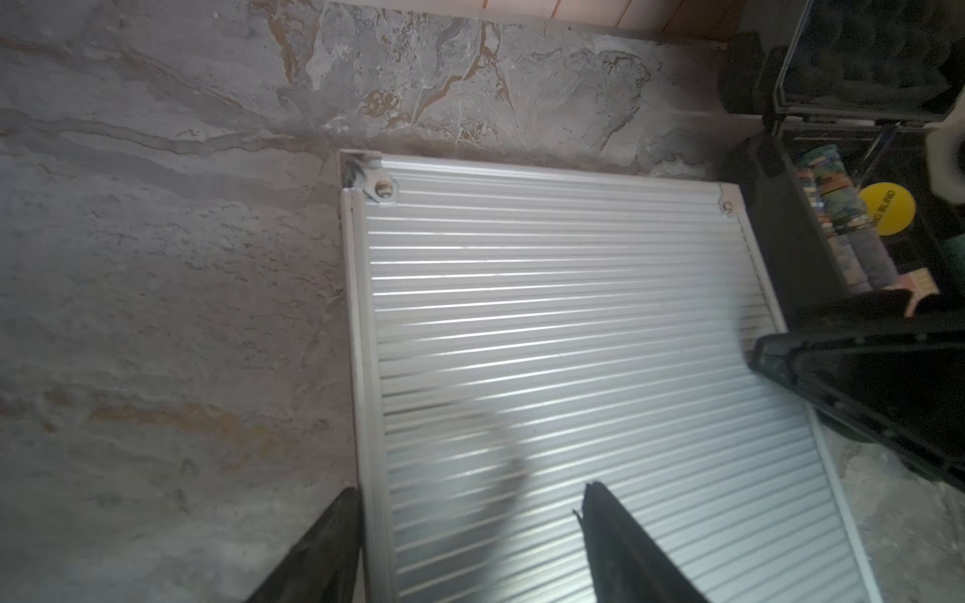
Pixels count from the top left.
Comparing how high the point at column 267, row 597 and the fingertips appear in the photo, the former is lower.
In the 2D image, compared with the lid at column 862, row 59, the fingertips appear lower.
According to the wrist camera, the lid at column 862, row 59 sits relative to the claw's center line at 13 centimetres up.
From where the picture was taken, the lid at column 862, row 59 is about 27 centimetres away.
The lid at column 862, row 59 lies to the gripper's right.
